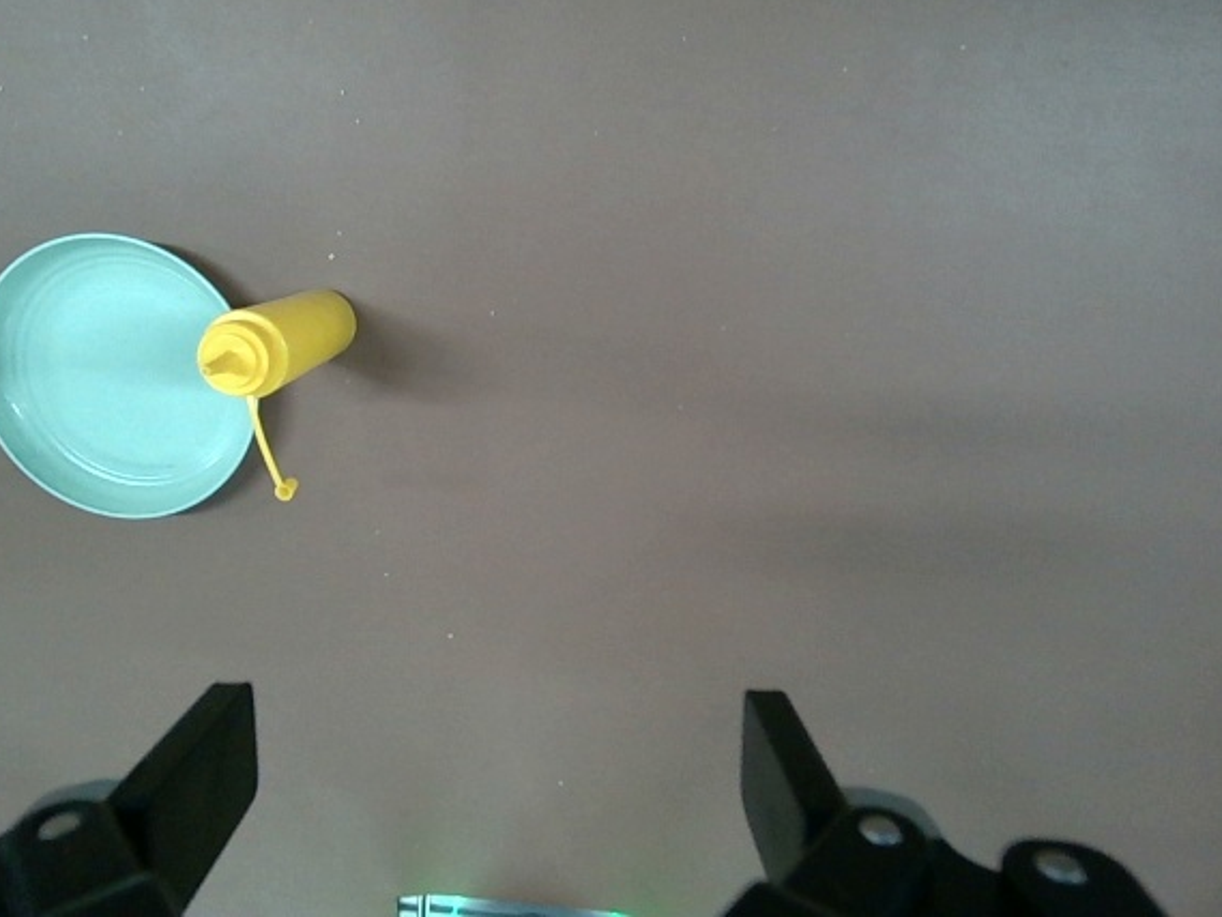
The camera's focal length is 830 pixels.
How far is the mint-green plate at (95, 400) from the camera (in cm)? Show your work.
Real size ≈ 19.9 cm
Edges: (79, 234), (134, 519)
Size in the image = √((134 − 79)² + (519 − 234)²) = 290 px
Depth = focal length × real size ÷ size in the image = 830 × 19.9 ÷ 290 = 57.0 cm
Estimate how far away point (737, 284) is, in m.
0.55
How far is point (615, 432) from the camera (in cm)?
58.0
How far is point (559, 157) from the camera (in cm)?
54.0
